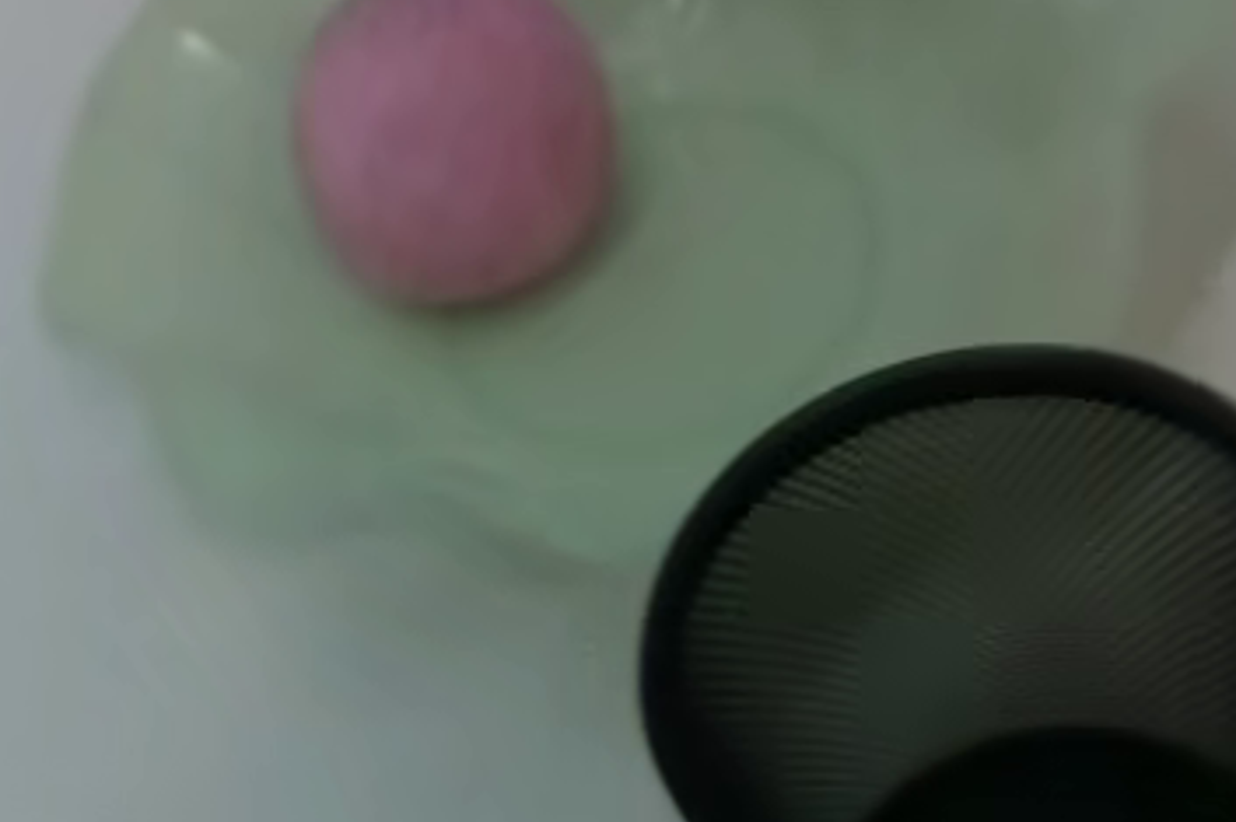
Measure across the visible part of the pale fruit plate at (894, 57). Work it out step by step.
Actual size ≈ 20.0 cm
Edge pixels: (64, 199), (1143, 199)
Apparent size = 1143 - 64 = 1079 px
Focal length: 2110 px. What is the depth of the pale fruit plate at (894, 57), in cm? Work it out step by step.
Depth = focal length · actual size / apparent size = 2110 · 20.0 / 1079 = 39.1 cm
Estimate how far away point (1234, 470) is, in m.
0.249
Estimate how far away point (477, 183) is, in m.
0.398
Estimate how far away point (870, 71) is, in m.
0.427
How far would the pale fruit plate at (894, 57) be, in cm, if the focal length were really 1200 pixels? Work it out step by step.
Depth = focal length · actual size / apparent size = 1200 · 20.0 / 1079 = 22.2 cm
